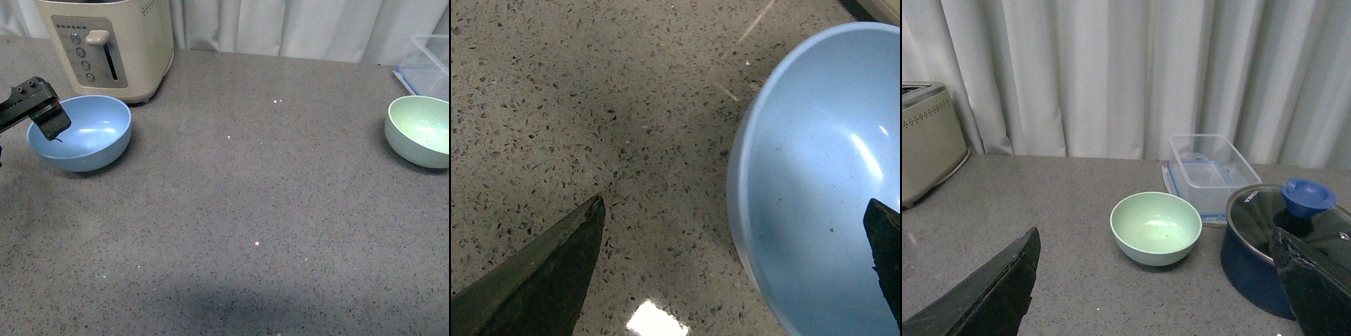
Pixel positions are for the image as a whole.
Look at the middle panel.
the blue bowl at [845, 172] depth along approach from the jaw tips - 6.5 cm.
